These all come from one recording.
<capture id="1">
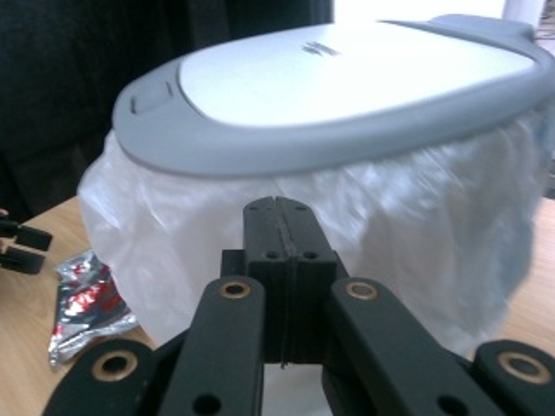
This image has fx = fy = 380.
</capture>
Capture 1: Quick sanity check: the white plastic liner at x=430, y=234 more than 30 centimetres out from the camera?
no
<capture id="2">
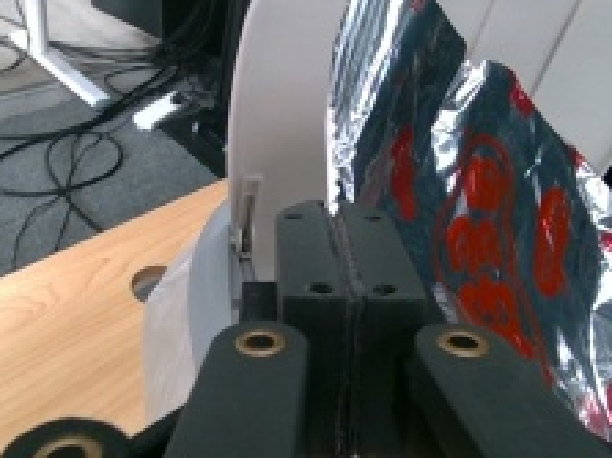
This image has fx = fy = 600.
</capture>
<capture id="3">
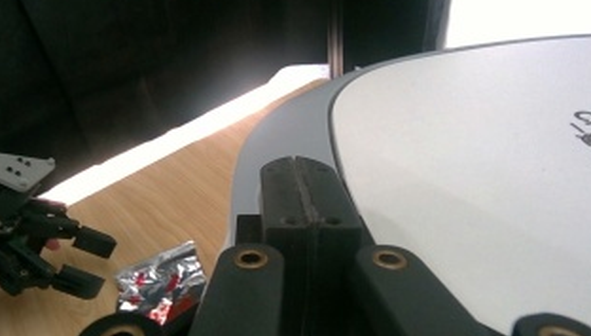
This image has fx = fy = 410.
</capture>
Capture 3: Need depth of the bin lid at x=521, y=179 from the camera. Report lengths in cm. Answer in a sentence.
The bin lid at x=521, y=179 lies at roughly 12.4 centimetres from the camera.
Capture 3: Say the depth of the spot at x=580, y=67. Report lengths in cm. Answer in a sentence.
The camera sees the spot at x=580, y=67 at a depth of 17.0 centimetres.
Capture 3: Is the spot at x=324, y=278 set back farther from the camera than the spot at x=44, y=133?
no
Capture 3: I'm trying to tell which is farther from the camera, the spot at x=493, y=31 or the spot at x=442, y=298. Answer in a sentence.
Of the spot at x=493, y=31 and the spot at x=442, y=298, the more remote from the camera is the spot at x=493, y=31.
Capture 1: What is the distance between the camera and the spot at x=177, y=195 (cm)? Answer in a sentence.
The camera's distance to the spot at x=177, y=195 comes out to 13.8 centimetres.
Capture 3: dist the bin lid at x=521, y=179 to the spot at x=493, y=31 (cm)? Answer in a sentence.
The direct distance between the bin lid at x=521, y=179 and the spot at x=493, y=31 works out to 186.1 centimetres.
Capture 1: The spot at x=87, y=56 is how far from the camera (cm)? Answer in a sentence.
Seen from the camera, the spot at x=87, y=56 lies at a depth of 125.3 centimetres.
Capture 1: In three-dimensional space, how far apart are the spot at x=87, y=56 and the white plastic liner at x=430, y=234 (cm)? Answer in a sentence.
The distance from the spot at x=87, y=56 to the white plastic liner at x=430, y=234 is 142.9 centimetres.
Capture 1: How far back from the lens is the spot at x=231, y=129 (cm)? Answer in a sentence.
Relative to the camera, the spot at x=231, y=129 sits at a depth of 14.4 centimetres.
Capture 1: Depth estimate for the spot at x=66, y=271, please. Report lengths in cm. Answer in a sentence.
The distance between the lens and the spot at x=66, y=271 is 44.1 centimetres.
